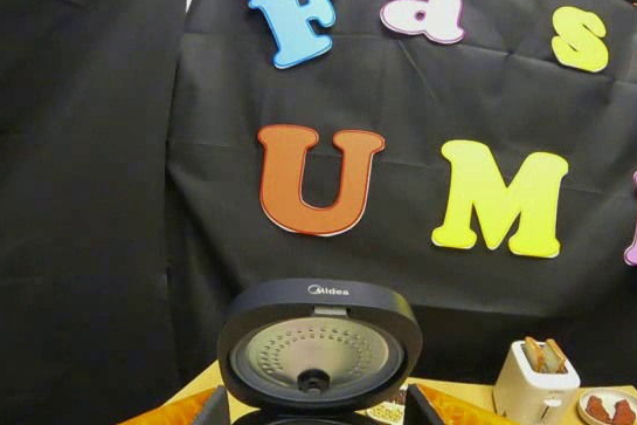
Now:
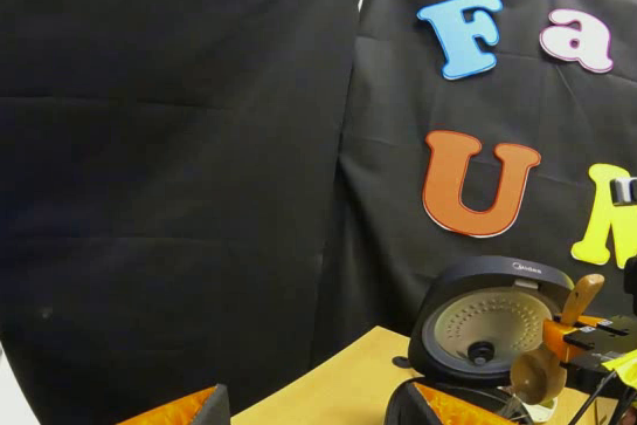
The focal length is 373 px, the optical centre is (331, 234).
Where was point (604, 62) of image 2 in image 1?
[454, 32]
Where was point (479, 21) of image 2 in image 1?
[315, 3]
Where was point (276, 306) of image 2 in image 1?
[129, 334]
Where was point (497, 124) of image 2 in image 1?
[336, 111]
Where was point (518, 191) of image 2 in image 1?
[363, 180]
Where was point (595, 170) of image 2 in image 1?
[449, 148]
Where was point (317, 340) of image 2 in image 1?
[185, 362]
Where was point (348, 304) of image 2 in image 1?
[205, 324]
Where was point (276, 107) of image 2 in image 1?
[91, 121]
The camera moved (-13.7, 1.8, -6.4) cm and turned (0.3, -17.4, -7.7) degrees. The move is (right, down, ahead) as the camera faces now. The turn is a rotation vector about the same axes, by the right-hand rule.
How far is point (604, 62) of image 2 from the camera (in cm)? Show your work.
In image 1: (454, 32)
Lens distortion: too large to triangulate
Depth ≈ 73.9 cm
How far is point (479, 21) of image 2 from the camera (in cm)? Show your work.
In image 1: (315, 3)
Lens distortion: too large to triangulate
Depth ≈ 89.6 cm
